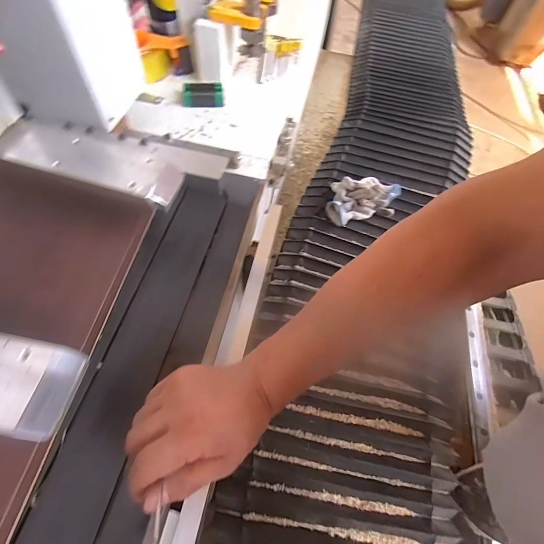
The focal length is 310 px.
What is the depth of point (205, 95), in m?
0.59
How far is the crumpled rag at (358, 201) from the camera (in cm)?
70.0
